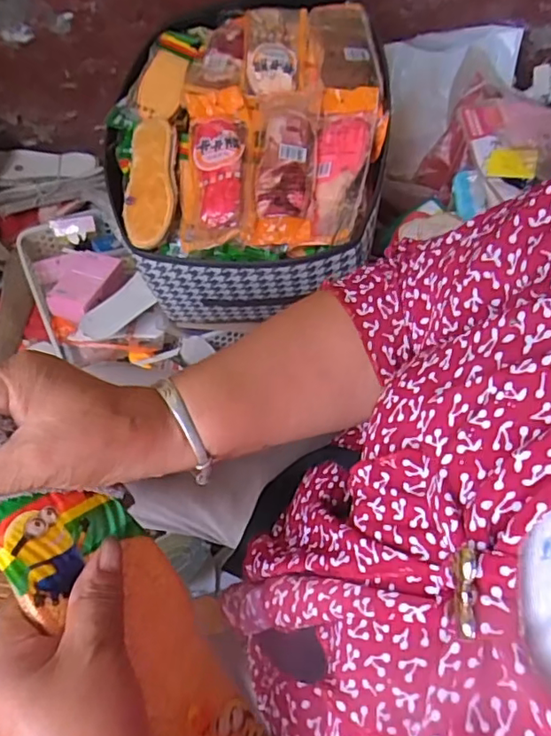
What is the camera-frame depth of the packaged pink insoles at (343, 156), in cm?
67.2
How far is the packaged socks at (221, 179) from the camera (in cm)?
68.4
